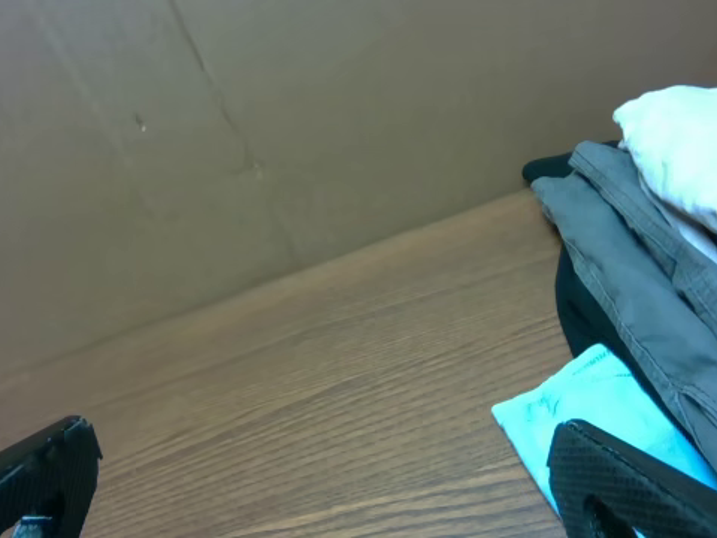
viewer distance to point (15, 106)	54.0 cm
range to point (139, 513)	35.9 cm
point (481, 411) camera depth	33.4 cm
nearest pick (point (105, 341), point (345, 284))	point (345, 284)
